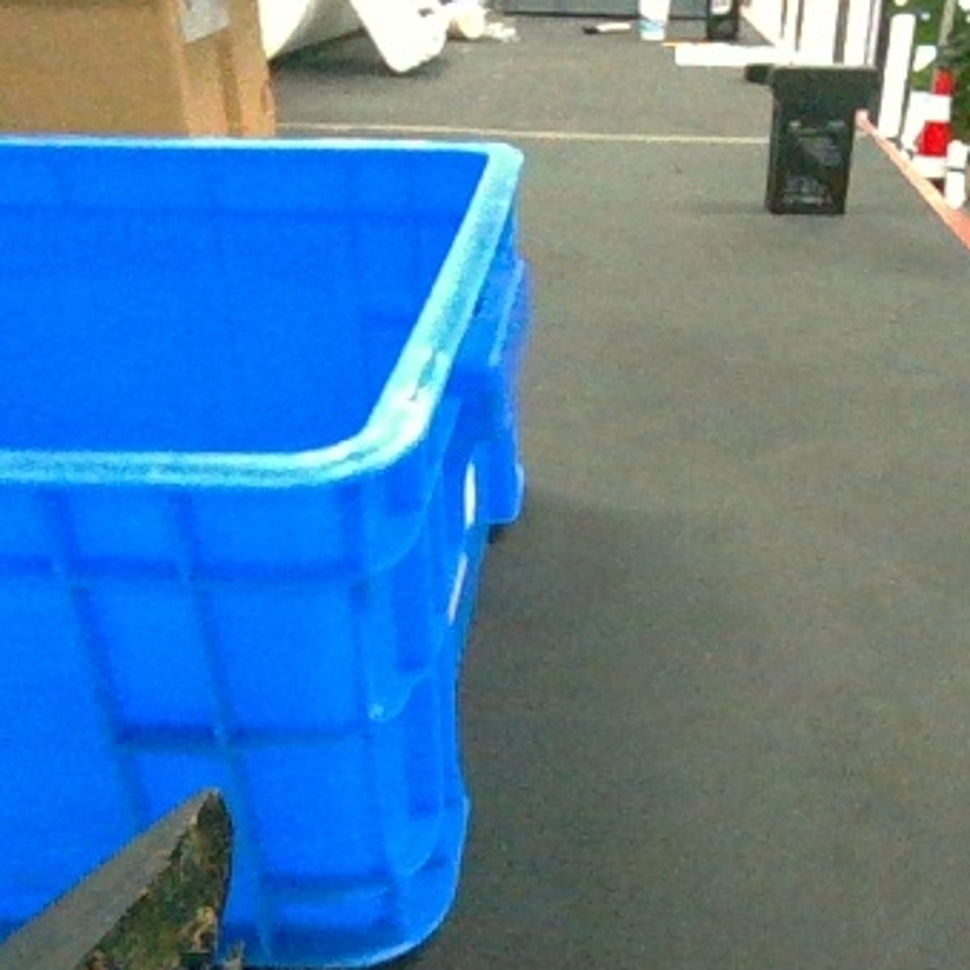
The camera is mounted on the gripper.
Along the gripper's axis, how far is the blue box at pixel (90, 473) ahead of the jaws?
Roughly 14.0 centimeters.
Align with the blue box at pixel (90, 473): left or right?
Left.
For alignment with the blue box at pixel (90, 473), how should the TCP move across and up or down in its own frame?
11.5 centimeters to the left and 3.3 centimeters down.
